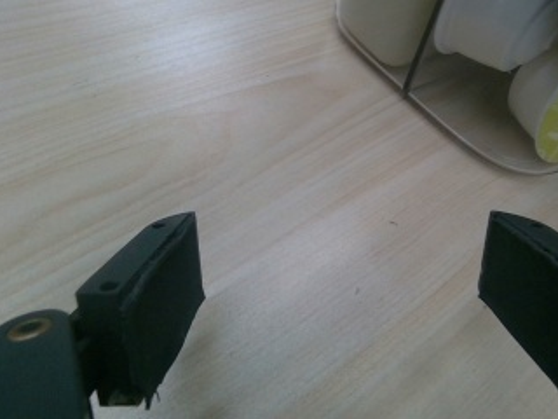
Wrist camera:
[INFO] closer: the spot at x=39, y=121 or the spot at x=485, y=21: The spot at x=485, y=21.
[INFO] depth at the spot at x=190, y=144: 15.4 cm.
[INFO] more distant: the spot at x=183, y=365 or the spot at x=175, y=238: The spot at x=183, y=365.
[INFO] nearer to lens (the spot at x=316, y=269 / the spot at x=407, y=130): The spot at x=316, y=269.
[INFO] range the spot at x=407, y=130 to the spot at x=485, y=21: 5.1 cm.
